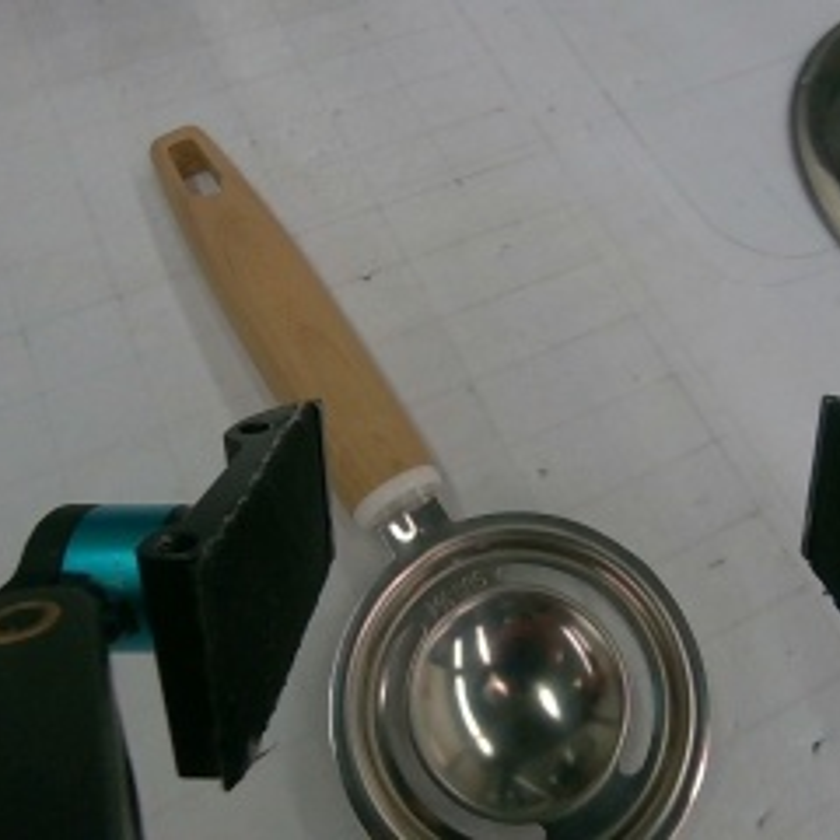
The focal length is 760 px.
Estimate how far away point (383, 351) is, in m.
0.189
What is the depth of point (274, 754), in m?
0.151
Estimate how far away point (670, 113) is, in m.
0.229
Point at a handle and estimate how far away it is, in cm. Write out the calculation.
Position in the image: (295, 334)
Endpoints: (247, 348), (329, 294)
Size in pixels = sqrt((329 - 247)^2 + (348 - 294)^2) = 98 px
Real size: about 2.2 cm
Distance = focal length * real size / size in pixels = 760 * 2.2 / 98 = 17.1 cm
